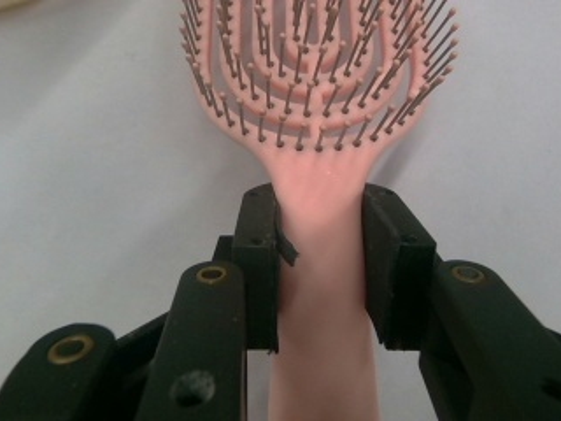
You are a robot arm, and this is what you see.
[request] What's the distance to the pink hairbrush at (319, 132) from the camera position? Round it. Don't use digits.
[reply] Three inches
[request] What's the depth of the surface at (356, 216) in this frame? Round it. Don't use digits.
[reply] Three inches
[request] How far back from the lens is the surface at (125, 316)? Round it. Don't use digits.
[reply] Five inches
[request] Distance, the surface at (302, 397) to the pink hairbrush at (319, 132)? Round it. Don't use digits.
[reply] Two inches
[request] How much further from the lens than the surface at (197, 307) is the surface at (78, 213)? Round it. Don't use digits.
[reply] Three inches
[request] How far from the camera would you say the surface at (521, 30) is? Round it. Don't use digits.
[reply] Six inches
